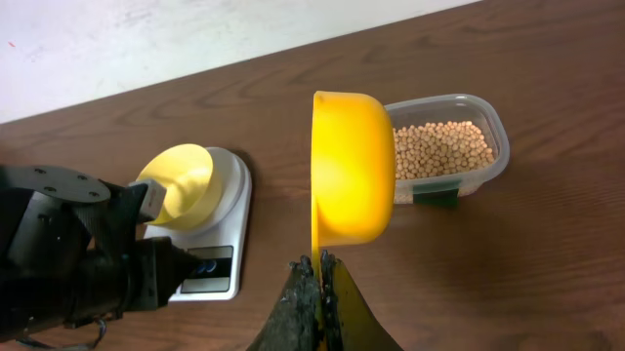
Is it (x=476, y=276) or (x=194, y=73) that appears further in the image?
(x=194, y=73)

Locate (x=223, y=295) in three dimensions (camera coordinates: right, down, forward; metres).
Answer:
(-0.100, 0.142, 0.368)

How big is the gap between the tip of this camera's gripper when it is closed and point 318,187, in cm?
3.1

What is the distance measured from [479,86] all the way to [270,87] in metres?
0.344

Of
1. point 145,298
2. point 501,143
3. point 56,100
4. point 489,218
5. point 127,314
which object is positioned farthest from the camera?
point 56,100

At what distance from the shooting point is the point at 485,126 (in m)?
0.342

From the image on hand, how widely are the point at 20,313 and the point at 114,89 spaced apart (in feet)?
2.137

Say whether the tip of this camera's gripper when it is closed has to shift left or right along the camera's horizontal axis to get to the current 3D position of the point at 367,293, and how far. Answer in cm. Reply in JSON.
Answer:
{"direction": "right", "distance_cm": 6.2}

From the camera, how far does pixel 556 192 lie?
341 mm

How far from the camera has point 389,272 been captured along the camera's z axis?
0.343 meters

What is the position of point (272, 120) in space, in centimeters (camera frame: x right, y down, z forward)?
(-6.1, -9.0, 53.4)

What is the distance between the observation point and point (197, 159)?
42.1 centimetres

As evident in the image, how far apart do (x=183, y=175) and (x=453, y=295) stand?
0.362 metres

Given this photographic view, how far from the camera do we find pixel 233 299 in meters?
0.376

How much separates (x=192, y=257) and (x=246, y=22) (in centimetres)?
44.2

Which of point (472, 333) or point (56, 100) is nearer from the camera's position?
point (472, 333)

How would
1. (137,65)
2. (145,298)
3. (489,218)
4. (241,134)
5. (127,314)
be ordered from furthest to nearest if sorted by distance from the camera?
1. (137,65)
2. (241,134)
3. (127,314)
4. (489,218)
5. (145,298)

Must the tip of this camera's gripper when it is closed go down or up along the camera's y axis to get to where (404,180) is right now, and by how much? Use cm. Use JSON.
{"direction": "up", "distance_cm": 2.8}

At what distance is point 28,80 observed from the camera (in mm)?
712

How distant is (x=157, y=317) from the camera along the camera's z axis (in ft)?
1.283

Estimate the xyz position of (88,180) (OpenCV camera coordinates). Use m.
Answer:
(-0.173, 0.006, 0.246)

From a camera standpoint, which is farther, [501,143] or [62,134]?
[62,134]

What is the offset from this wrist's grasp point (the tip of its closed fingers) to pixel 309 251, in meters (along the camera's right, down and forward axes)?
(0.000, 0.059, 0.289)

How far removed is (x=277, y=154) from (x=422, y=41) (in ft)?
1.037

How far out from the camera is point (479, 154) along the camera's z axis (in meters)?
0.335

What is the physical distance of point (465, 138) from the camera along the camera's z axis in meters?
0.352

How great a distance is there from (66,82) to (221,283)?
655 mm
